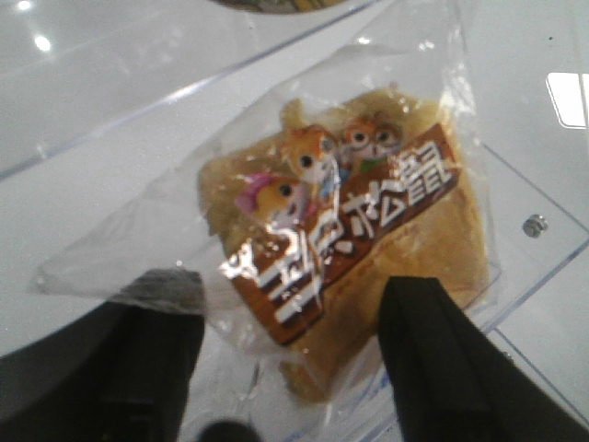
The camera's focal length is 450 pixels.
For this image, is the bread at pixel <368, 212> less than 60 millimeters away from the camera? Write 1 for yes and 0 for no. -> 0
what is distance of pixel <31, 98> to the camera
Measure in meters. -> ~0.370 meters
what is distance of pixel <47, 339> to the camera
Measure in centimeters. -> ~8.0 centimeters
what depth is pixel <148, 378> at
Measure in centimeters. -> ~7.8 centimeters
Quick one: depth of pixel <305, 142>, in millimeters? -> ~122 millimeters
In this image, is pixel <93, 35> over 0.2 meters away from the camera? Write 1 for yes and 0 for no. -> 1
